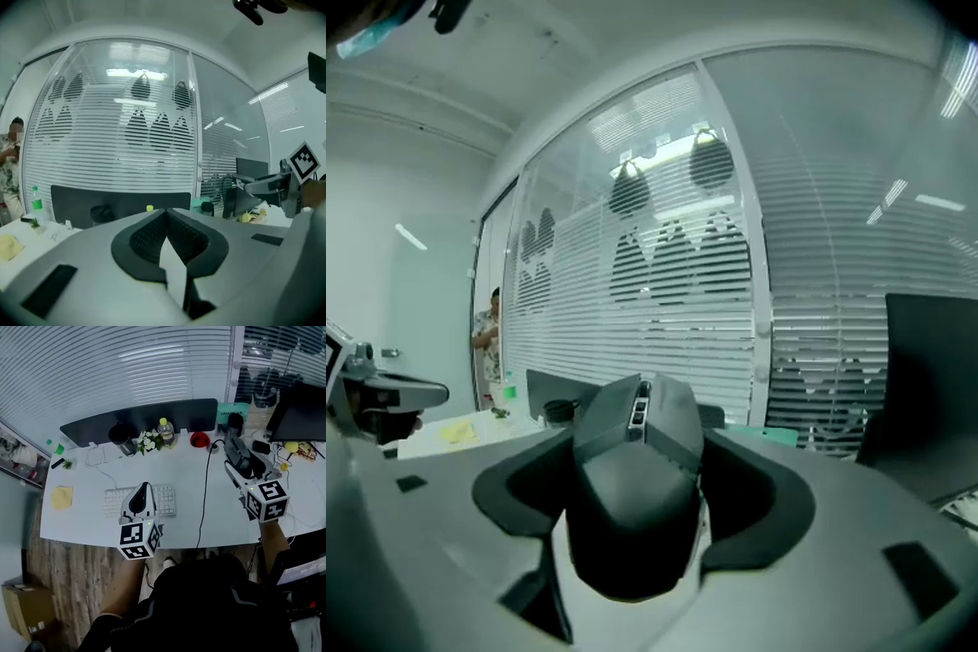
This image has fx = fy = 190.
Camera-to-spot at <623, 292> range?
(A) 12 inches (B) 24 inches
(B)
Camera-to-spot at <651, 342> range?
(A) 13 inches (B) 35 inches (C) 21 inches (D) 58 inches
(C)
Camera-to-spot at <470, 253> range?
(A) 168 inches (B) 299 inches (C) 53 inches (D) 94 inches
(C)
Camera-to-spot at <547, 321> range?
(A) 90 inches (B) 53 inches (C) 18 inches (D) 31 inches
(D)
